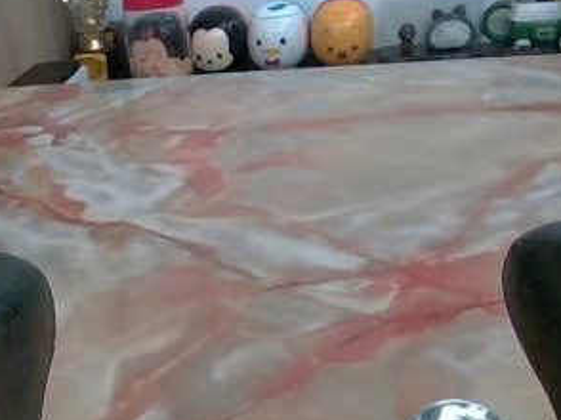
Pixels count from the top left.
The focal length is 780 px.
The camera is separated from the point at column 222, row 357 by 31.0 centimeters.
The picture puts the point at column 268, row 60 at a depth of 133.6 centimeters.
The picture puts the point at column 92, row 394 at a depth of 29.1 centimeters.
